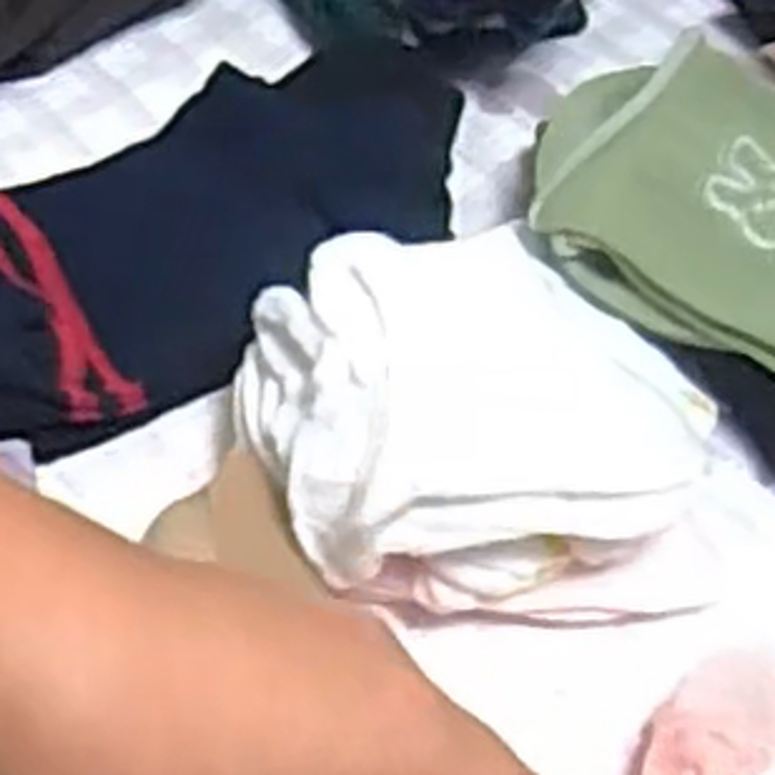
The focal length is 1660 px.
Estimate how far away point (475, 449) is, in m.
0.388
